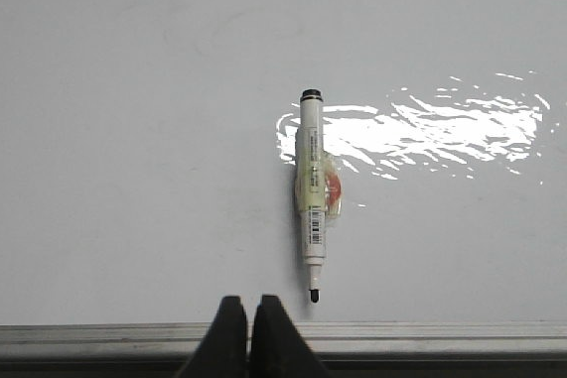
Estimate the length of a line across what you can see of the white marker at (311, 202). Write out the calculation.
Actual size ≈ 13.5 cm
Edge pixels: (306, 90), (316, 301)
Size in the image = sqrt((316 - 306)^2 + (301 - 90)^2) = 211 px
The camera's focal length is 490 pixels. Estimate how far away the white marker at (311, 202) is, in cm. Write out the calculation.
Distance from the camera = focal length * actual size / size in the image = 490 * 13.5 / 211 = 31.4 cm
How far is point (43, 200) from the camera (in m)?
0.33
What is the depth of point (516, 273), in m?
0.31
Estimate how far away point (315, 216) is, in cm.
29.6
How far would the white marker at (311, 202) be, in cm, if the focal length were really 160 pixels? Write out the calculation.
Distance from the camera = focal length * actual size / size in the image = 160 * 13.5 / 211 = 10.2 cm
